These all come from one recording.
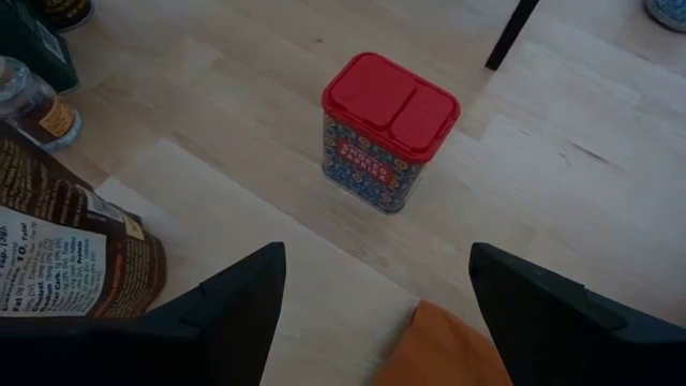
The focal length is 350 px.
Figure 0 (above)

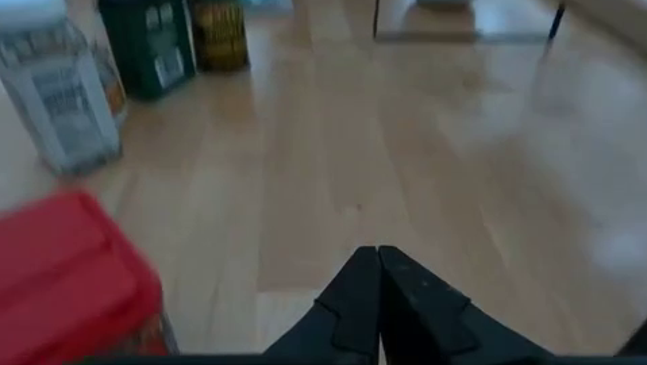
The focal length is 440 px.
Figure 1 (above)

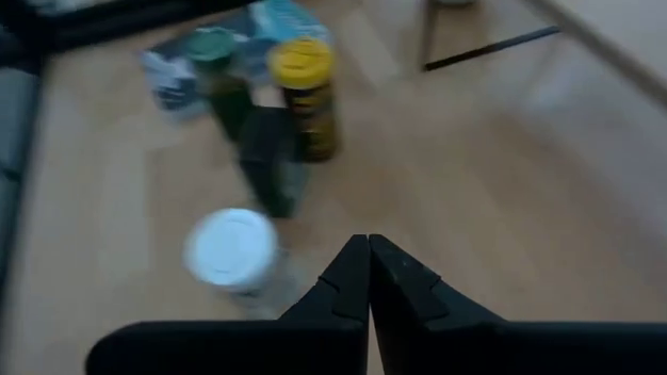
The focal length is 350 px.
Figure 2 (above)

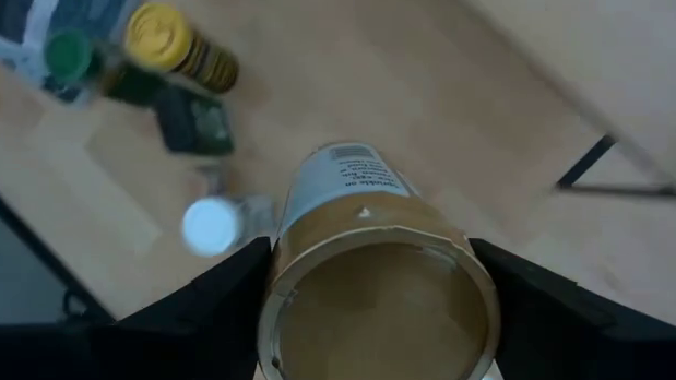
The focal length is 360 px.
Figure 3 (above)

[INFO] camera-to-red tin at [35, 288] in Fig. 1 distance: 0.119 m.
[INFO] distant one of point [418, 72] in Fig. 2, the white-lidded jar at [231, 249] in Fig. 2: Point [418, 72] in Fig. 2.
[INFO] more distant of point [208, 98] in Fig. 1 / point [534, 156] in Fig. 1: Point [208, 98] in Fig. 1.
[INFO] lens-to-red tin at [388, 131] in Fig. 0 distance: 0.179 m.
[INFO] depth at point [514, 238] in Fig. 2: 0.291 m.
